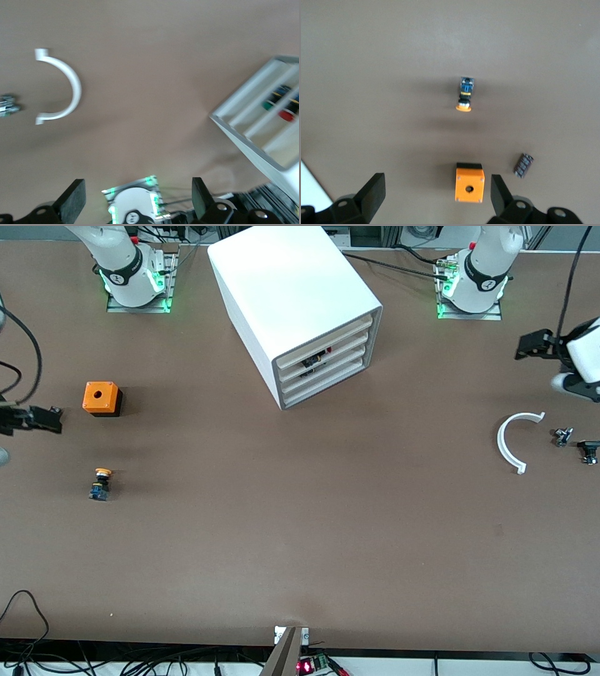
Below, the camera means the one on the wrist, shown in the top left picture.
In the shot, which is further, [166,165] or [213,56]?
[166,165]

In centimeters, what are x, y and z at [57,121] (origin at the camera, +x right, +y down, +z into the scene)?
(-26.2, 2.1, 50.6)

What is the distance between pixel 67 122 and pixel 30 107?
99 mm

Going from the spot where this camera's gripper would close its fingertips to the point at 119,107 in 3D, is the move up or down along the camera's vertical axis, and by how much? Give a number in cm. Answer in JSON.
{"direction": "up", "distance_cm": 8.1}

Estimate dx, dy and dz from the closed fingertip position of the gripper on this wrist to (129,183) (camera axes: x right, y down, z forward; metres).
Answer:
(-0.069, 0.190, 0.490)

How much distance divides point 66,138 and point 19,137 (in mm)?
122

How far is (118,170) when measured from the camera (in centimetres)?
62.0

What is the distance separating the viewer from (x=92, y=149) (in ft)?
1.853

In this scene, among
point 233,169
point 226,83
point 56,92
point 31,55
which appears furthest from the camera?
point 233,169

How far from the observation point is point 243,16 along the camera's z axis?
19.17 inches

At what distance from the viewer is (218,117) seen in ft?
1.885

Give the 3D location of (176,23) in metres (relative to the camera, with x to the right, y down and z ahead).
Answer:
(0.065, -0.232, 0.463)

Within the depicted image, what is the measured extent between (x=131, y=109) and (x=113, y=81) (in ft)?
0.312

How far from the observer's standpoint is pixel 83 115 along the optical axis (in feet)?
1.688

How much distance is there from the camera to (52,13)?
40.2 centimetres

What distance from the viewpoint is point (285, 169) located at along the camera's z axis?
348mm

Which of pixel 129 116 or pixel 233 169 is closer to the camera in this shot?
pixel 129 116

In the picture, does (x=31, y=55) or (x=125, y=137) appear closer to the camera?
(x=31, y=55)

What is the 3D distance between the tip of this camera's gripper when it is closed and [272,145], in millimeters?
368

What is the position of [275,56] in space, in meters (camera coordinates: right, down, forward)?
(0.388, -0.180, 0.557)

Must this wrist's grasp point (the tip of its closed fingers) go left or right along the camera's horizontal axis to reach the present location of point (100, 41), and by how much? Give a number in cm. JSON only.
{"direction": "left", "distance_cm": 11.5}

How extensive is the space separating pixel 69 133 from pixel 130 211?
0.323 m

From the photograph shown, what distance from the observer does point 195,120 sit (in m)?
0.598

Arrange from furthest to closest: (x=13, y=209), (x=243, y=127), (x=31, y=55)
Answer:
(x=13, y=209)
(x=243, y=127)
(x=31, y=55)

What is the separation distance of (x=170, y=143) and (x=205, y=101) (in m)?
0.182

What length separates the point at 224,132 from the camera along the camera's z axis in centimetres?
62.2

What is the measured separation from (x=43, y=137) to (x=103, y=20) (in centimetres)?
36.2
